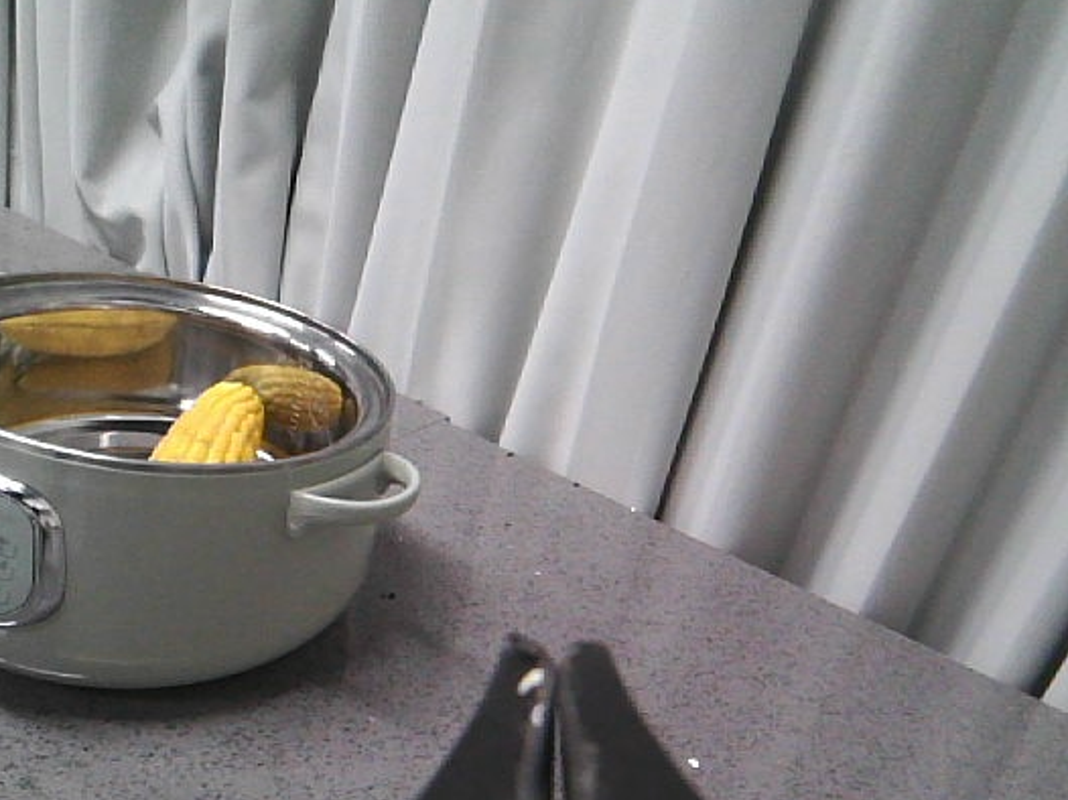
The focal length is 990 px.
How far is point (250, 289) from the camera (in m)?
0.947
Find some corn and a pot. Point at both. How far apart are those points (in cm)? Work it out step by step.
Corn: at (92, 331), depth: about 57.7 cm
Pot: at (70, 559), depth: about 42.0 cm
Difference across the image: about 12.9 cm
Depth difference = 57.7 - 42.0 = 15.7 cm
Distance = sqrt(difference across the image^2 + depth difference^2) = sqrt(12.9^2 + 15.7^2) = 20.3 cm
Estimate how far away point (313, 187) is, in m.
0.899
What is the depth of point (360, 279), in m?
0.890
